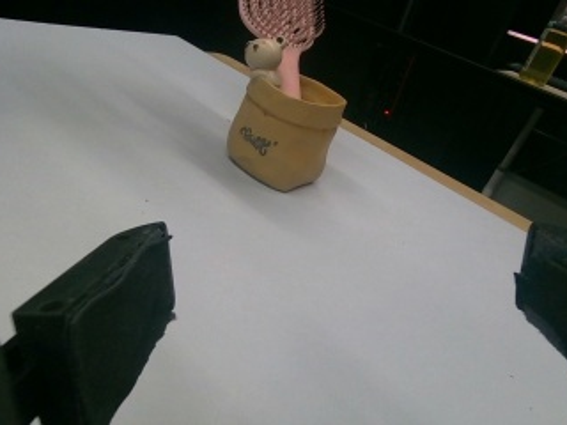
| camera-to-pixel (179, 107) distance | 405mm |
| pixel (500, 130) z distance from camera | 1473mm |
| pixel (459, 332) camera range | 225mm |
| pixel (263, 215) observed depth | 277mm |
| pixel (87, 245) depth estimate | 213mm |
| pixel (151, 160) observed depth | 302mm |
| 3D dist pixel (459, 332) to pixel (87, 245) | 218mm |
| range to pixel (153, 268) | 79mm |
